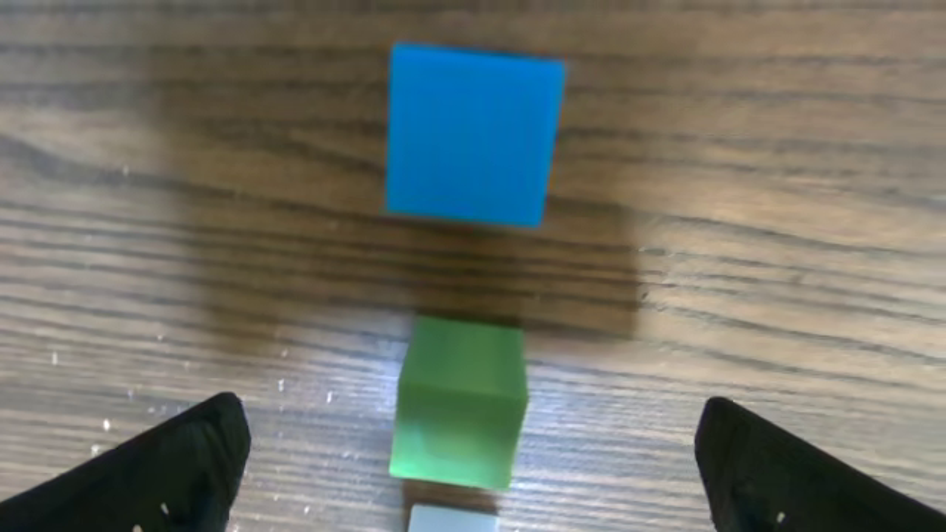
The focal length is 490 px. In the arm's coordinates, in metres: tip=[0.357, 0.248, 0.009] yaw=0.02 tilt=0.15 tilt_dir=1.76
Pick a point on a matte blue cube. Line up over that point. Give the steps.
Matte blue cube: pixel (473, 135)
Where the gripper would land: (472, 419)
Offset right in the image ≈ -0.001 m
Offset up in the image ≈ 0.056 m
Image right, in the arm's axes = (cos(yaw), sin(yaw)) = (cos(0.02), sin(0.02)) = (1.000, 0.020)
Image up, in the arm's axes = (-sin(yaw), cos(yaw)) = (-0.020, 1.000)
Move = offset right × image right + offset up × image up = -0.001 × (1.000, 0.020) + 0.056 × (-0.020, 1.000) = (-0.002, 0.056) m
New position = tip + move = (0.357, 0.248) + (-0.002, 0.056) = (0.355, 0.304) m
Length of the move = √((-0.002)² + 0.056²) = 0.056 m
Lined up to begin with (within 0.02 m)? 0.056 ≥ 0.02, so no
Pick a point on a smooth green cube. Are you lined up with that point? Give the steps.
Smooth green cube: pixel (461, 402)
Where the gripper would land: (472, 419)
Offset right in the image ≈ -0.002 m
Offset up in the image ≈ 0.005 m
Image right, in the arm's axes = (cos(yaw), sin(yaw)) = (cos(0.02), sin(0.02)) = (1.000, 0.020)
Image up, in the arm's axes = (-sin(yaw), cos(yaw)) = (-0.020, 1.000)
Move = offset right × image right + offset up × image up = -0.002 × (1.000, 0.020) + 0.005 × (-0.020, 1.000) = (-0.002, 0.005) m
New position = tip + move = (0.357, 0.248) + (-0.002, 0.005) = (0.355, 0.253) m
Length of the move = √((-0.002)² + 0.005²) = 0.005 m
Lined up (within 0.02 m)? 0.005 < 0.02, so yes
